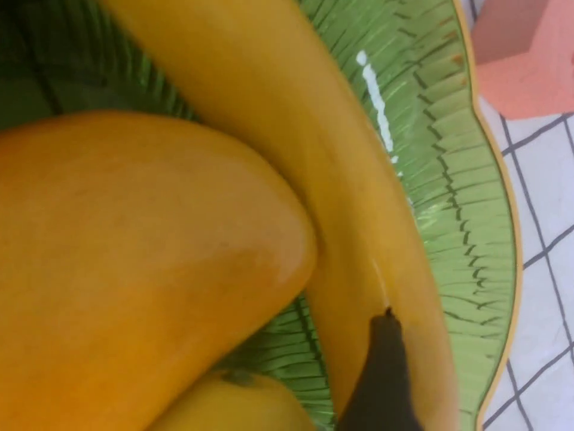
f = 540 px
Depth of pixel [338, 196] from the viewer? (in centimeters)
~12cm.
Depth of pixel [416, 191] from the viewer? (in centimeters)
~17cm.
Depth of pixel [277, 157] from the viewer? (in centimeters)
~12cm.
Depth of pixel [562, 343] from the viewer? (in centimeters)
~26cm.
